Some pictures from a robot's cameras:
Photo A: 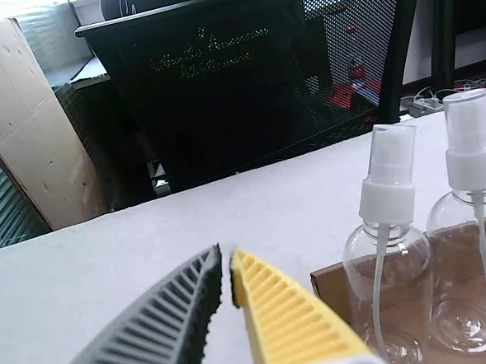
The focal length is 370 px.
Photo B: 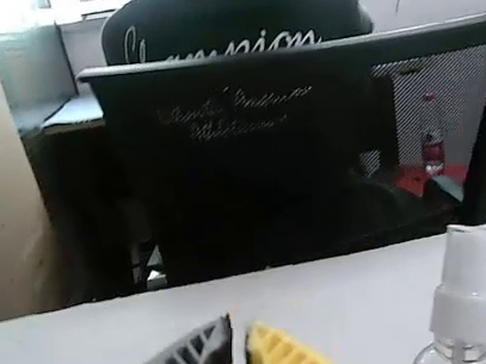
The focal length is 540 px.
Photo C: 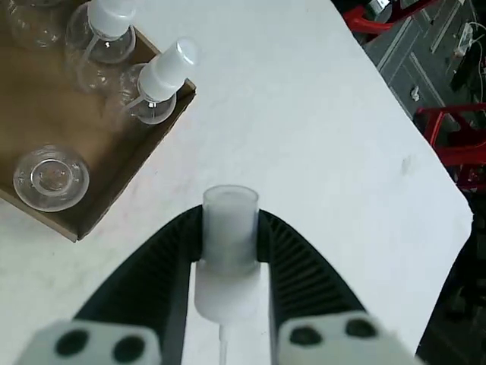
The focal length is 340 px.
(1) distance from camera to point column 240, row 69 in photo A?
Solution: 58.6 cm
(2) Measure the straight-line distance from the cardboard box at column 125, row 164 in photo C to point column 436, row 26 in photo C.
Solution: 197.9 cm
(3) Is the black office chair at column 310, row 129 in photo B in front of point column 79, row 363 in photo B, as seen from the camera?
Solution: no
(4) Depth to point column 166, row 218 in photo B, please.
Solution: 71.5 cm
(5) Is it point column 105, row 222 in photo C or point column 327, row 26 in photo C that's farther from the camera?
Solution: point column 327, row 26 in photo C
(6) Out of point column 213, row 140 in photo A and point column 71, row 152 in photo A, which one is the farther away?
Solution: point column 71, row 152 in photo A
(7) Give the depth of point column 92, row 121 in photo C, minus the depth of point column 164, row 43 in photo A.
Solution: -23.2 cm
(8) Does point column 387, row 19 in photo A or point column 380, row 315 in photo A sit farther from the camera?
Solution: point column 387, row 19 in photo A
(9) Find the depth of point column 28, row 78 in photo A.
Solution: 122.5 cm
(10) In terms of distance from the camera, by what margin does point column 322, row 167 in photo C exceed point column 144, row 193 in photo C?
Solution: 10.6 cm
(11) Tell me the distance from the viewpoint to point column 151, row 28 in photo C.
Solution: 33.7 cm
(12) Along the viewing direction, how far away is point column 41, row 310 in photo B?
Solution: 128.9 cm
